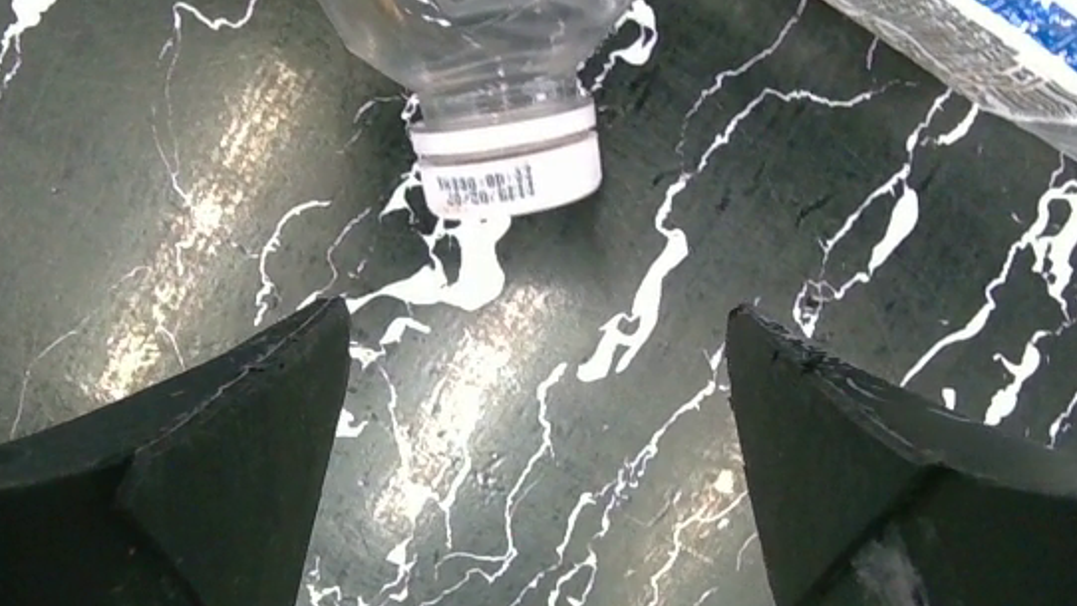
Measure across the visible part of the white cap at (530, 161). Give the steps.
Real size ≈ 3.8 cm
Edge pixels: (421, 175), (599, 153)
Size in the image = √((599 − 421)² + (175 − 153)²) = 179 px
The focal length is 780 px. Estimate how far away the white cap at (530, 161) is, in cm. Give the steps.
Distance = focal length × real size ÷ size in the image = 780 × 3.8 ÷ 179 = 16.6 cm
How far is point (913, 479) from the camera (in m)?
0.073
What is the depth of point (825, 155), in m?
0.227
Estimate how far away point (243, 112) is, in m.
0.202
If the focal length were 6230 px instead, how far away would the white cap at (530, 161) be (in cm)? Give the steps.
Distance = focal length × real size ÷ size in the image = 6230 × 3.8 ÷ 179 = 132.3 cm
